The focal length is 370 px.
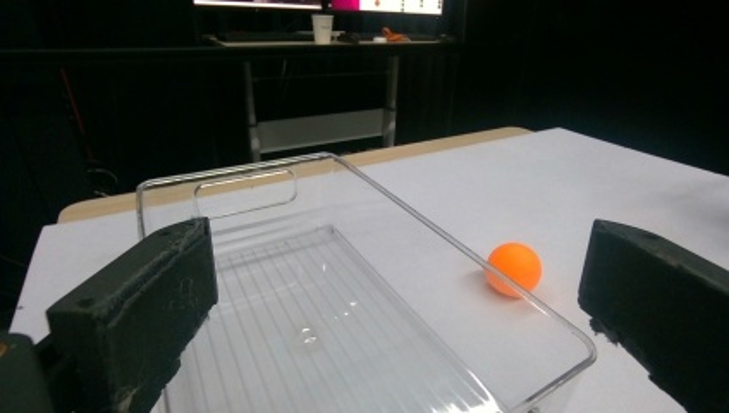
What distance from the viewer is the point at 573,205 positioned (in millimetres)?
434

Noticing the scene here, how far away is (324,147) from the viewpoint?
2.195 meters

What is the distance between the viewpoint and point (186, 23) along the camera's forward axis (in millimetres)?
1336

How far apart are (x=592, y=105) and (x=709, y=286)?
2.998 feet

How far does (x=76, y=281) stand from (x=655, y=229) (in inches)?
21.46

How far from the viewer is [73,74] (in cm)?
123.2

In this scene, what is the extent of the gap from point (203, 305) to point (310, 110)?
1877 millimetres

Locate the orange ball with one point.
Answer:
(514, 269)

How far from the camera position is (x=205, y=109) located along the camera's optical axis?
128.4 centimetres

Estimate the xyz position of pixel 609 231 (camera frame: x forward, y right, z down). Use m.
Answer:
(0.072, 0.048, 0.005)

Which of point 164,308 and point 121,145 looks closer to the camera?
point 164,308

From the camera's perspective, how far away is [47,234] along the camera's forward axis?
1.141 feet

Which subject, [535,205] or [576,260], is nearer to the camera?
[576,260]

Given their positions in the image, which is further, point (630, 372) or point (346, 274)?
point (346, 274)

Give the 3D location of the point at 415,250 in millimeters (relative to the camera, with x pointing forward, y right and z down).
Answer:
(259, 36, 31)

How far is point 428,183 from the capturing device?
0.476m

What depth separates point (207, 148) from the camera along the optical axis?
4.431 feet

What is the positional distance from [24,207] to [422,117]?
6.208 ft
